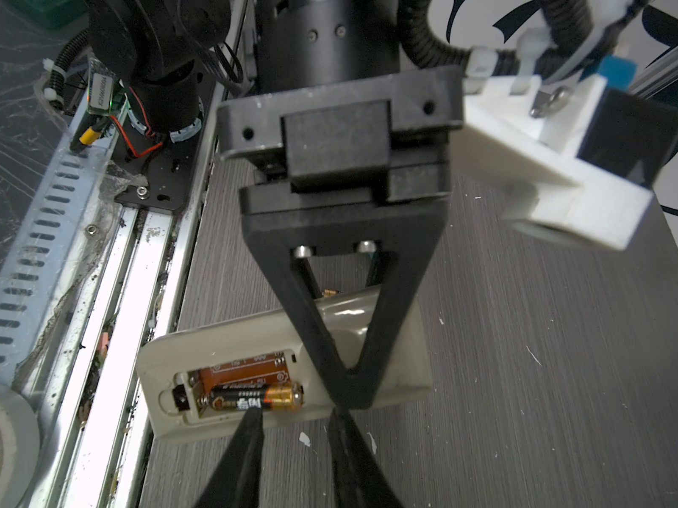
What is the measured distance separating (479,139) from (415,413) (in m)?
0.245

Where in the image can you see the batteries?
[258,398]

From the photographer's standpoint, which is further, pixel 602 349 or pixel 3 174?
pixel 602 349

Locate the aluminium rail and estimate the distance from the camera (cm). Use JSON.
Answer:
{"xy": [121, 329], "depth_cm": 20.5}

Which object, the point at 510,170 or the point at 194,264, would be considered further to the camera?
the point at 194,264

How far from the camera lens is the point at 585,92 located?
0.361 ft

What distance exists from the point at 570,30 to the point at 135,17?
22.1cm

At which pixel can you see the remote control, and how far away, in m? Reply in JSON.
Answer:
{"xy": [245, 343], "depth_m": 0.119}

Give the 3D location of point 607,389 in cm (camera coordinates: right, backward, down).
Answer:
(30.2, -37.3, 14.6)

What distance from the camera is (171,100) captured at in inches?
9.02

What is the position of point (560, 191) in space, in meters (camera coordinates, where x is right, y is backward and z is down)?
(0.077, -0.113, -0.020)

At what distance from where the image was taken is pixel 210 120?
0.296 metres

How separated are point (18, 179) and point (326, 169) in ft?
0.983

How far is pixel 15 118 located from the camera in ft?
0.716

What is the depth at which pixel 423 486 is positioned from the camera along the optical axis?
0.838 feet

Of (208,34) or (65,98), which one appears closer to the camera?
(208,34)

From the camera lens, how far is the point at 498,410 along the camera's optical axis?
30.9cm

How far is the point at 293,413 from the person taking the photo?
122 millimetres

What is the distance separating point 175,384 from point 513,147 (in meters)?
0.158

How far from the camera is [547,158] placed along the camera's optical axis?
0.107m
